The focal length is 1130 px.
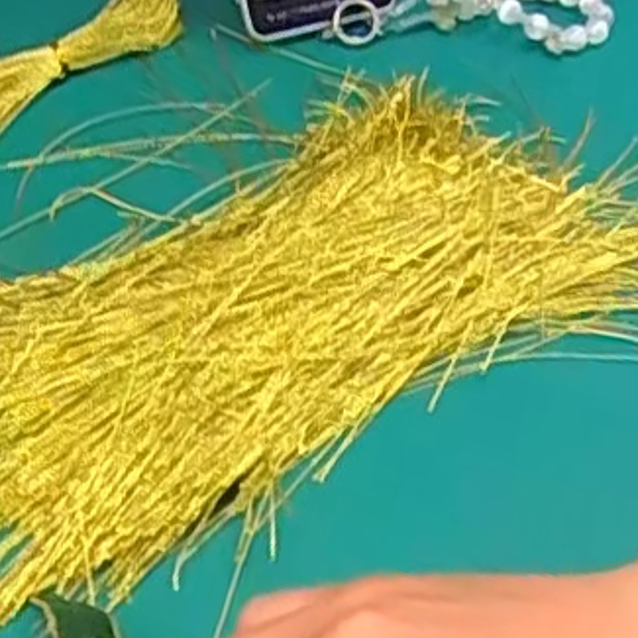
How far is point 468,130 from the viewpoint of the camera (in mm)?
482

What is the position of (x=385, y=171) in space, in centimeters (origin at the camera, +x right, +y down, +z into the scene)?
(2.7, -5.9, 44.8)

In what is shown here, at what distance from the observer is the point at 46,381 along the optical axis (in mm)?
392

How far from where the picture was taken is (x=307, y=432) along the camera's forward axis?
1.259 feet

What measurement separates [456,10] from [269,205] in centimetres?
16.1

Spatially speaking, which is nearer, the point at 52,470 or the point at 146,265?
the point at 52,470

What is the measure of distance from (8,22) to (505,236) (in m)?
0.290

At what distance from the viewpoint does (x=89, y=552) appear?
352 millimetres

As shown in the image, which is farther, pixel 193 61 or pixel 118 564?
pixel 193 61

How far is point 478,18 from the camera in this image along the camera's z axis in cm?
53.8

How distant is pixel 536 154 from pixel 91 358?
0.208m

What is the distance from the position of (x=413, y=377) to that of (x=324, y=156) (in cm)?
11.1

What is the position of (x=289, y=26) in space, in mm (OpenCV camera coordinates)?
(-14, -138, 528)

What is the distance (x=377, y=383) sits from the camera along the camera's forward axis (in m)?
0.397

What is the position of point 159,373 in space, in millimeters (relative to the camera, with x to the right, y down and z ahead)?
(-54, 19, 387)

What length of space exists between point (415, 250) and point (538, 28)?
165mm

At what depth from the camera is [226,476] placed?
1.195 feet

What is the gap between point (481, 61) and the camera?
547 mm

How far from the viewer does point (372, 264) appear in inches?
16.46

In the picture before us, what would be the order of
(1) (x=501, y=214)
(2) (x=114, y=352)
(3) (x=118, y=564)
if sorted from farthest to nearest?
(1) (x=501, y=214) > (2) (x=114, y=352) > (3) (x=118, y=564)

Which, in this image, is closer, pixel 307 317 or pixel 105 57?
pixel 307 317

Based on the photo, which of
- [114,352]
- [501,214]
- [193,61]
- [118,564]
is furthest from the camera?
[193,61]
